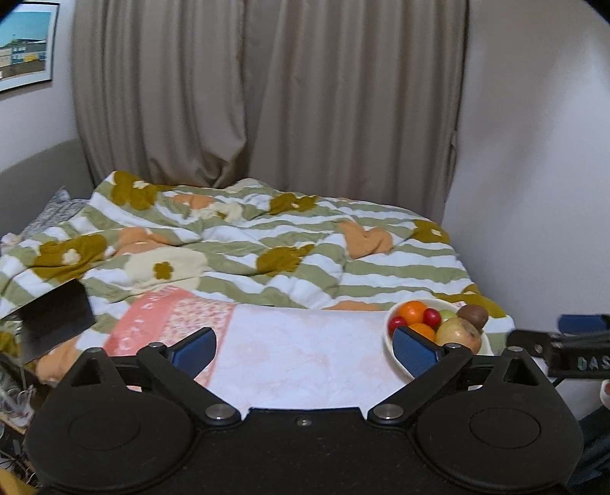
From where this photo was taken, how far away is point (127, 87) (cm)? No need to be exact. 107 centimetres.
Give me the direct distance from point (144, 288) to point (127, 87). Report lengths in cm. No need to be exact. 115 centimetres.
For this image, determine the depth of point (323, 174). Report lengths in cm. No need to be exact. 151 centimetres.
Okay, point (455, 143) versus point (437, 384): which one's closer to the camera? Point (437, 384).
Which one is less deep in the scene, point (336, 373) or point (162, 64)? Point (336, 373).
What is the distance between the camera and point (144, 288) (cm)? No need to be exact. 78 centimetres.
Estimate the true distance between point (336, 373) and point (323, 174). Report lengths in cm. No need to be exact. 129 centimetres.
